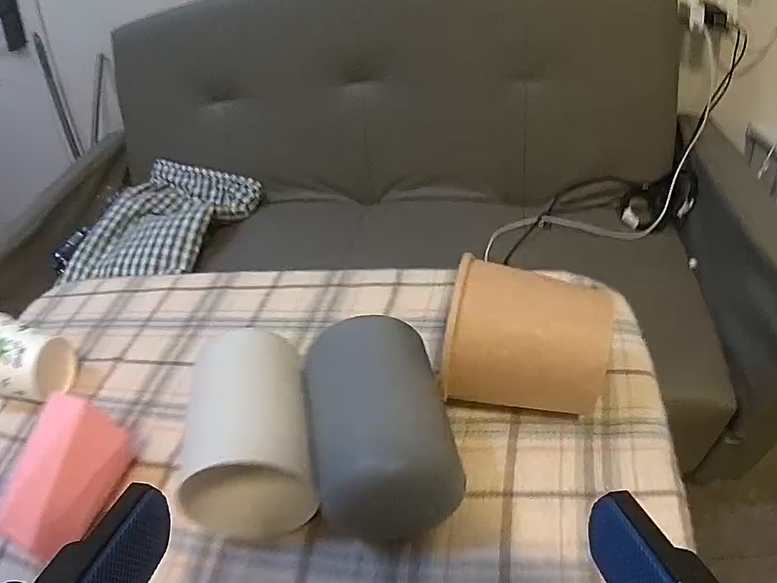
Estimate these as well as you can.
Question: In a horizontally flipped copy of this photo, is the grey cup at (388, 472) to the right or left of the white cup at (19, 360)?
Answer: left

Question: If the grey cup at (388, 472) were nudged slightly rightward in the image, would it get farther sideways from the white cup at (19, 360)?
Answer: yes

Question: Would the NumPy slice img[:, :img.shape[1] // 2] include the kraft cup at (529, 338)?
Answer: no

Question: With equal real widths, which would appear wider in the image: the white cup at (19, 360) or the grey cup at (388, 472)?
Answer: the grey cup

